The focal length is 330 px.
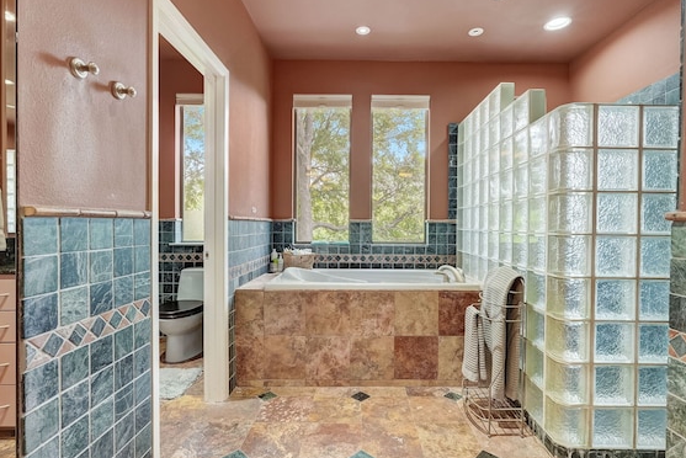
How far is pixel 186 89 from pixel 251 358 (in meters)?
2.53

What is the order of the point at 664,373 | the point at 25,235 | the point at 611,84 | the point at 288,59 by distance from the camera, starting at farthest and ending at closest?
the point at 288,59 → the point at 611,84 → the point at 664,373 → the point at 25,235

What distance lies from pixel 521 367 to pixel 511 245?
2.40 feet

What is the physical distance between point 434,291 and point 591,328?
921 mm

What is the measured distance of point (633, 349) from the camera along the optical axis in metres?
1.51

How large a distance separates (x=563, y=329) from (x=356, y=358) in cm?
129

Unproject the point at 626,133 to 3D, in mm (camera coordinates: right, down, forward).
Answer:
(1336, -449, 1483)

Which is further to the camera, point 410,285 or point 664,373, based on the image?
point 410,285

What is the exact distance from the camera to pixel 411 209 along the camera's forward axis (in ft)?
10.9

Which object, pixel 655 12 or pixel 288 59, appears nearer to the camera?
pixel 655 12

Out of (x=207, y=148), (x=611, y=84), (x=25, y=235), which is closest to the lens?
(x=25, y=235)

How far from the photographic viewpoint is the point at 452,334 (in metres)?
2.25

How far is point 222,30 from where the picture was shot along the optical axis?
6.79 feet

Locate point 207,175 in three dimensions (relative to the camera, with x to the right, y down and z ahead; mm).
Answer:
(-840, -335, 2112)

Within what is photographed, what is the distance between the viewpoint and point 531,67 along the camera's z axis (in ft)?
10.3

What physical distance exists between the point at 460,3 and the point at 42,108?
2471 mm

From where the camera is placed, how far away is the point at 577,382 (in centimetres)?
154

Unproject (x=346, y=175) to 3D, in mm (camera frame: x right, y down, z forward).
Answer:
(48, -540, 3331)

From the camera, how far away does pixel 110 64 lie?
1150 mm

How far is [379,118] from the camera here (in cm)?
329

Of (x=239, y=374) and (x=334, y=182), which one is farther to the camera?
(x=334, y=182)

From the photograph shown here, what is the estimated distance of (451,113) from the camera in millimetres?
3214

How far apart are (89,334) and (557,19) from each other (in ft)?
11.1
